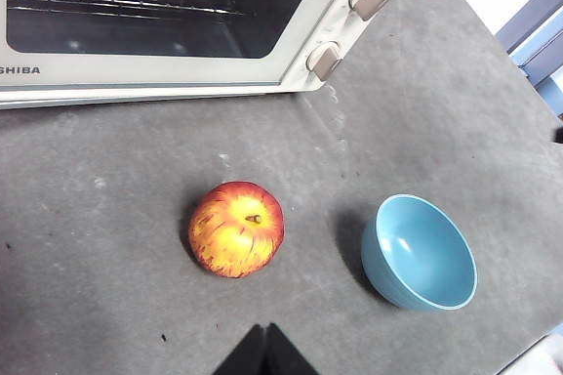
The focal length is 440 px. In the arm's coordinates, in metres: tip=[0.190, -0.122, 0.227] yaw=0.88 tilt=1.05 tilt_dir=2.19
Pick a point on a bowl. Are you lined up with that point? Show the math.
Bowl: at (420, 252)
Where the gripper would land if it went straight down: below the picture
Error right in the picture: about 0.266 m
Error up in the picture: about 0.215 m
Picture right, in the arm's axes = (cos(yaw), sin(yaw)) = (cos(0.88), sin(0.88)) = (0.637, 0.771)
Picture up, in the arm's axes = (-sin(yaw), cos(yaw)) = (-0.771, 0.637)
Move = error right * picture right + error up * picture up = 0.266 * (0.637, 0.771) + 0.215 * (-0.771, 0.637) = (0.004, 0.342) m
Goal = tip + move = (0.190, -0.122) + (0.004, 0.342) = (0.194, 0.220) m
Distance to move = sqrt(0.004^2 + 0.342^2) = 0.342 m
Lined up (within 0.02 m)? 0.342 >= 0.02, so no
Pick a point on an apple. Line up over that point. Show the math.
Apple: at (236, 229)
Where the gripper would land if it went straight down: below the picture
Error right in the picture: about 0.040 m
Error up in the picture: about 0.147 m
Picture right, in the arm's axes = (cos(yaw), sin(yaw)) = (cos(0.88), sin(0.88)) = (0.637, 0.771)
Picture up, in the arm's axes = (-sin(yaw), cos(yaw)) = (-0.771, 0.637)
Move = error right * picture right + error up * picture up = 0.040 * (0.637, 0.771) + 0.147 * (-0.771, 0.637) = (-0.088, 0.124) m
Goal = tip + move = (0.190, -0.122) + (-0.088, 0.124) = (0.102, 0.002) m
Distance to move = sqrt((-0.088)^2 + 0.124^2) = 0.152 m
Lined up before the move (within 0.02 m)? 0.152 >= 0.02, so no
